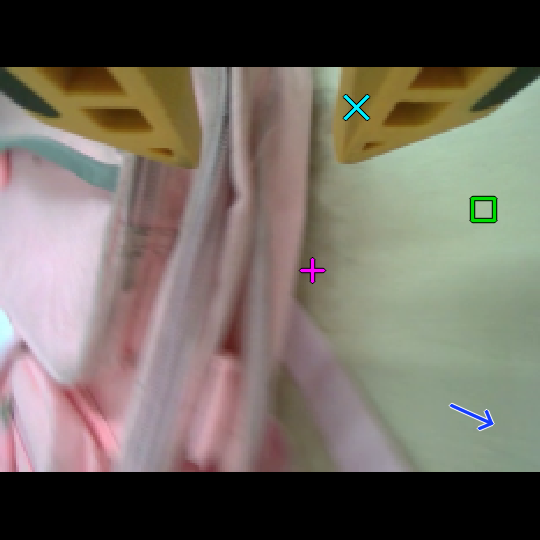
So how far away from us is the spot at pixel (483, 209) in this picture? 0.124 m
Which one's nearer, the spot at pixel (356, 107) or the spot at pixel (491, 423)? the spot at pixel (356, 107)
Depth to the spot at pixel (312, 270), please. 0.163 m
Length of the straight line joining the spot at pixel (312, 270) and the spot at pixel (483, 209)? 0.076 m
